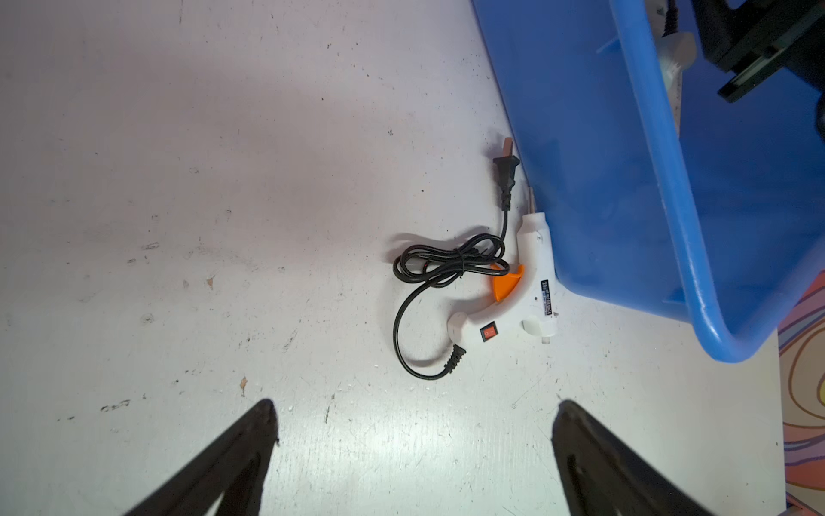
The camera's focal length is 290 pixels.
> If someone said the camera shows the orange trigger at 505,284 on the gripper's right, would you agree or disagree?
agree
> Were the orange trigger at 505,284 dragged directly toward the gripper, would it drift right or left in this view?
left
